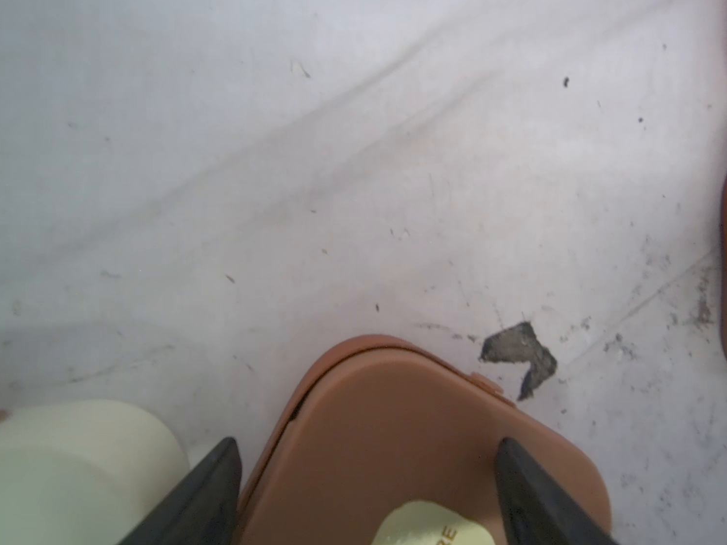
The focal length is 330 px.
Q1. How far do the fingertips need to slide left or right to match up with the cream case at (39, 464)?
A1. Left: 0.076 meters

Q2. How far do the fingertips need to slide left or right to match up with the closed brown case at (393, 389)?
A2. Right: 0.005 meters

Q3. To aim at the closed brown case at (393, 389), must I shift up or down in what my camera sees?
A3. Up

